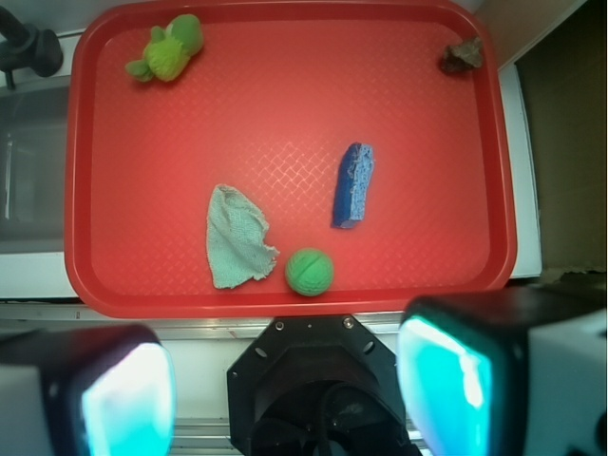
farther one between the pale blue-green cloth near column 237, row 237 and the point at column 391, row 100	The point at column 391, row 100
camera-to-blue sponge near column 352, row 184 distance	0.258 m
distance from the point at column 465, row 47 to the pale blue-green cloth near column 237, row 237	0.270 m
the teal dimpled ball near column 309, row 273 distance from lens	0.252 m
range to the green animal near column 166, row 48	0.258 m
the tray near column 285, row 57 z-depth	0.296 m
